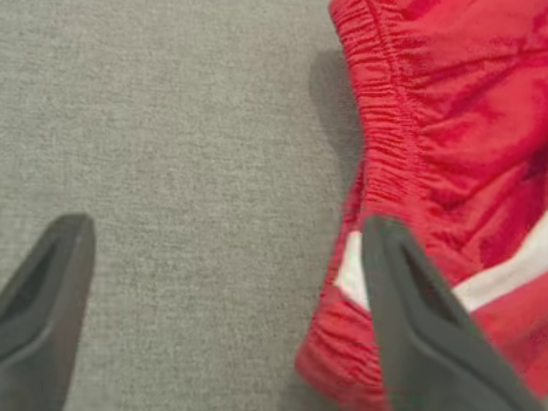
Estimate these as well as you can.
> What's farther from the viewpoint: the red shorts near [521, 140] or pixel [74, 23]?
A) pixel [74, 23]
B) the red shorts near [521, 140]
A) pixel [74, 23]
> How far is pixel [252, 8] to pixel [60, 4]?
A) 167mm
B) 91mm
B) 91mm
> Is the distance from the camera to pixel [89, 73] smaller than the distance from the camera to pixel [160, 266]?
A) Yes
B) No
B) No
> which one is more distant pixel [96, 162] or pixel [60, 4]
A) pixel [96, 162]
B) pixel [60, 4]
B) pixel [60, 4]
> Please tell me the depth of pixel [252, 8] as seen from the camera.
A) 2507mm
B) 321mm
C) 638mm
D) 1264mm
B) 321mm
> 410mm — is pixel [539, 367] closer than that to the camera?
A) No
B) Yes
B) Yes
